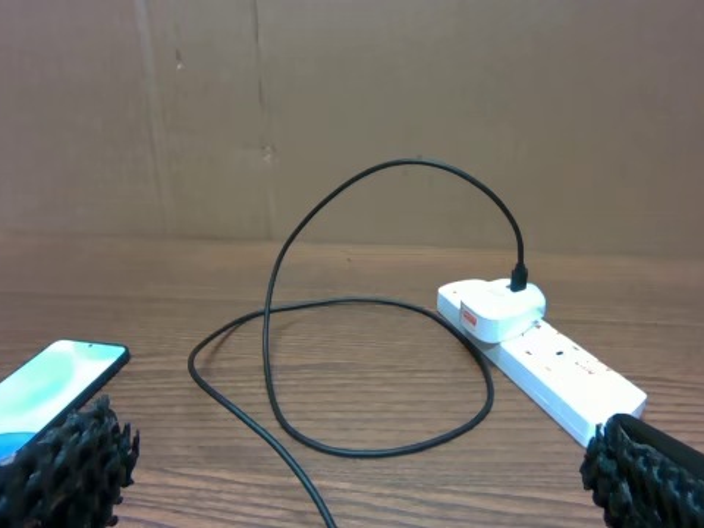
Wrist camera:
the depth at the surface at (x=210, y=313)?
19.1 inches or so.
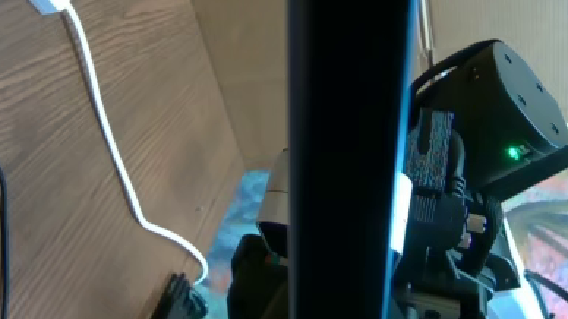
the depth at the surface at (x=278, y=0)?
35.9 inches or so.
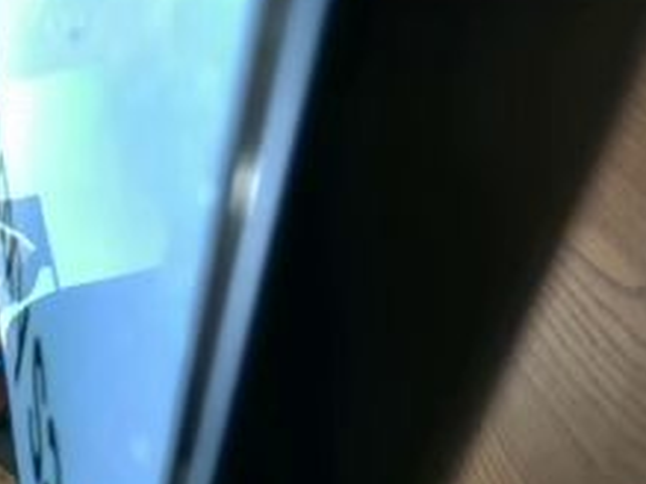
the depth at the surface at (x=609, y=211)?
20.6 inches or so.
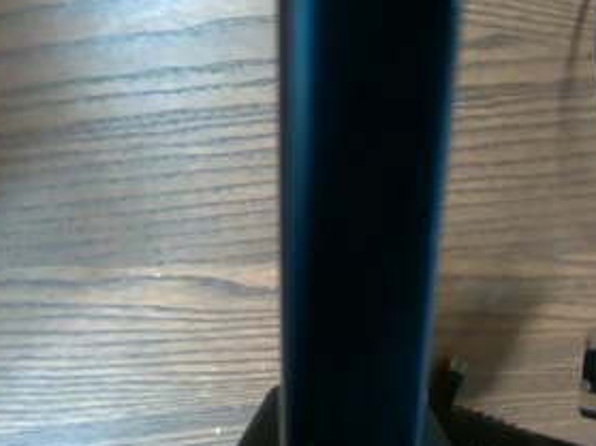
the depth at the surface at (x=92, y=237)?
11.5 inches or so.
